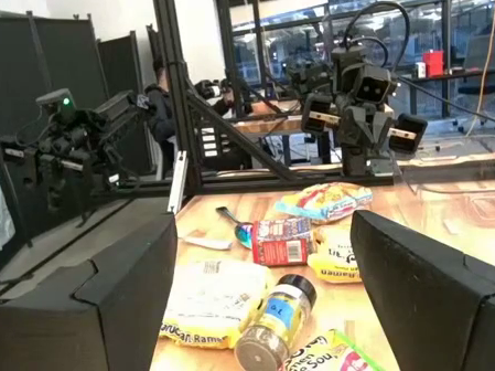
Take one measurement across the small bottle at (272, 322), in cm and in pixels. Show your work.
Physical size ≈ 3.7 cm
Opposite edges: (259, 313), (295, 337)
Size in the image = sqrt((295 - 259)^2 + (337 - 313)^2) = 43 px
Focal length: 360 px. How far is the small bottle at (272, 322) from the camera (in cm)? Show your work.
Depth = focal length * physical size / size in the image = 360 * 3.7 / 43 = 31.0 cm
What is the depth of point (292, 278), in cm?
37.1
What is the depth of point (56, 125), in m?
0.666
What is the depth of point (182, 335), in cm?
35.2
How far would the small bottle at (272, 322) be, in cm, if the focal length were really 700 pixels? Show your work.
Depth = focal length * physical size / size in the image = 700 * 3.7 / 43 = 60.2 cm
